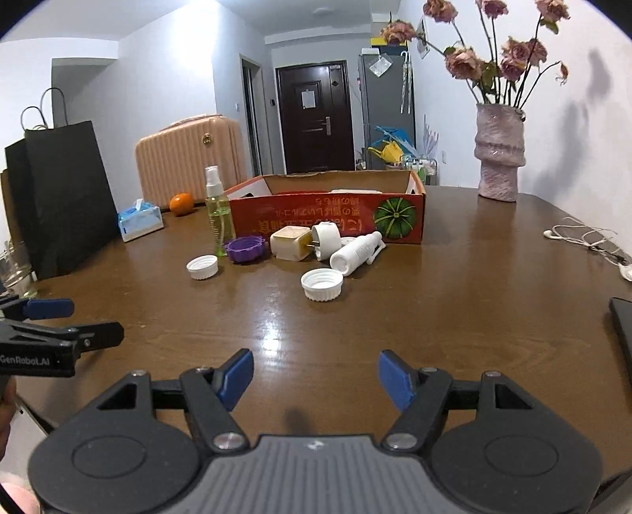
The surface at (x=189, y=80) lies at roughly 2.24 metres from the camera.
The estimated distance from the surface at (x=162, y=78) to the surface at (x=332, y=39) is 2.81 metres.
The distance from the camera to the surface at (x=348, y=135) is 4.31 metres.
The z-distance from the camera to the surface at (x=332, y=39) is 3.44 metres.
In the comparison between the surface at (x=285, y=46) and the surface at (x=263, y=351), the closer to the camera is the surface at (x=263, y=351).
Looking through the camera, the surface at (x=439, y=73) is about 1.48 metres away.
